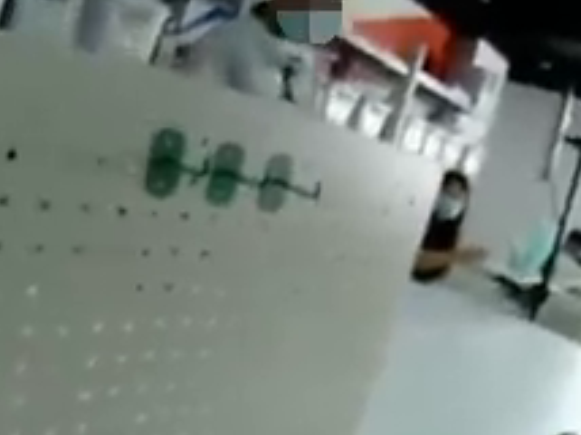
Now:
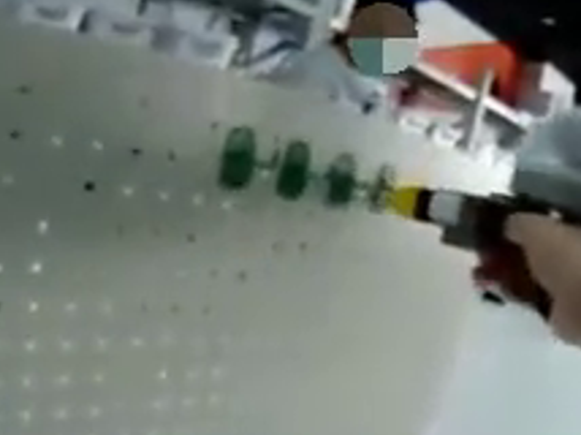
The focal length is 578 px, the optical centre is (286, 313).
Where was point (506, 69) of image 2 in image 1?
[439, 43]
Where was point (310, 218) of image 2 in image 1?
[238, 221]
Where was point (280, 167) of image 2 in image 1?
[210, 173]
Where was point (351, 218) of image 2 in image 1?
[279, 220]
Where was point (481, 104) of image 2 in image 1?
[413, 80]
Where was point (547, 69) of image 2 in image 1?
[480, 44]
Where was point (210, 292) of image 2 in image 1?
[136, 306]
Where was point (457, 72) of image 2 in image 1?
[389, 45]
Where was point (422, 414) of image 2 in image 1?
[353, 413]
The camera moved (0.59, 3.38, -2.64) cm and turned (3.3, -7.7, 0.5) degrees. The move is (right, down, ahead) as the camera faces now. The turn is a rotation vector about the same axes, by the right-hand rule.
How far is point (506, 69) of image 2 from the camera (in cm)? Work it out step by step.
Match in image 1: (439, 43)
Lens distortion: too large to triangulate
Estimated depth ≈ 431.4 cm
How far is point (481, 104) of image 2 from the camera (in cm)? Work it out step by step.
Match in image 1: (413, 80)
Lens distortion: too large to triangulate
Estimated depth ≈ 350.4 cm
